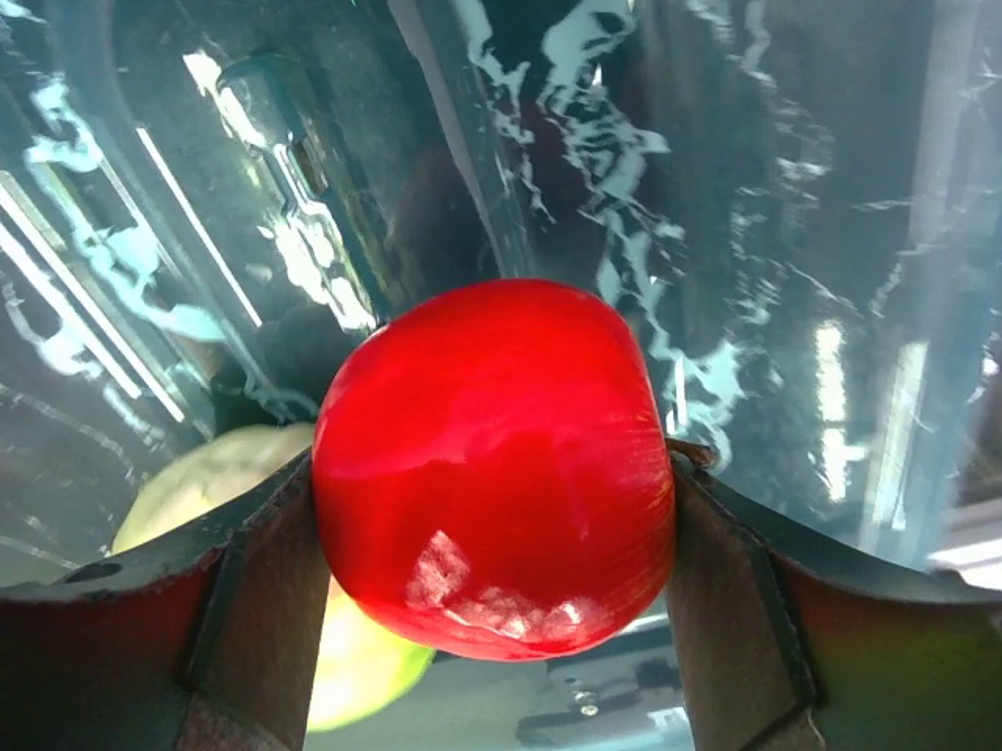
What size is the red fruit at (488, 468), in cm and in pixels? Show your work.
True span ≈ 7.1 cm
Endpoints: (455, 292), (524, 659)
Span in the image = √((524 - 455)² + (659 - 292)²) = 373 px
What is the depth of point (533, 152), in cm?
16.1
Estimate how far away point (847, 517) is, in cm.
25.5
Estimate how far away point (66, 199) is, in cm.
16.5
